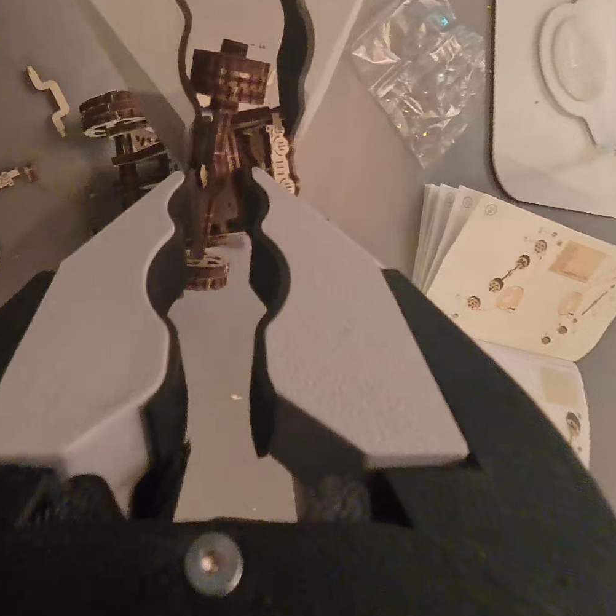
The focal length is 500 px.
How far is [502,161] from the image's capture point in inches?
14.01

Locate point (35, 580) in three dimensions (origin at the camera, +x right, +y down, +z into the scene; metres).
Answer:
(-0.027, 0.026, 0.049)

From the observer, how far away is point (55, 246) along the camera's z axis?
0.200 meters

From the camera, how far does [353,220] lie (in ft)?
0.960

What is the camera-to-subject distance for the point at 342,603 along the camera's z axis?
5.4 cm

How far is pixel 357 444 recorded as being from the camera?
7.1 centimetres

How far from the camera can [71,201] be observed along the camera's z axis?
201 mm

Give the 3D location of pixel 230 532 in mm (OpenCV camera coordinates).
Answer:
(-9, 23, 56)

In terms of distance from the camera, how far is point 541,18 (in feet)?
1.211

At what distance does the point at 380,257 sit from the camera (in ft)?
1.005

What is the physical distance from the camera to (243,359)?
0.854 ft
